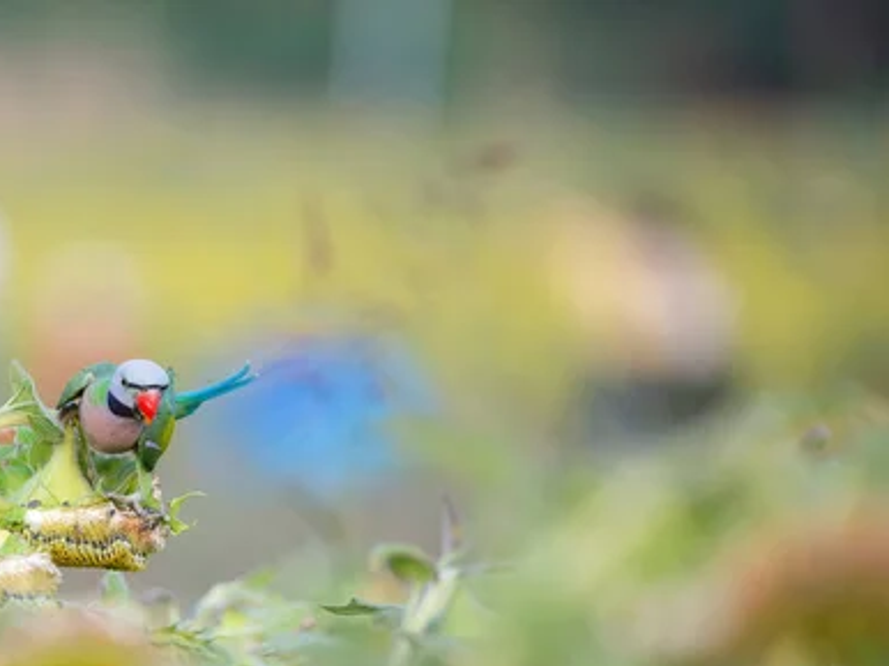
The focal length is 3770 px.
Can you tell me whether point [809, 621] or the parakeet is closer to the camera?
point [809, 621]
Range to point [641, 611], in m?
2.47
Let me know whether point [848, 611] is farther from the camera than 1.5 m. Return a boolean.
true
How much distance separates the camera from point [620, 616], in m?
2.47
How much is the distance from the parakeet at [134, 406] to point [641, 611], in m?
1.46
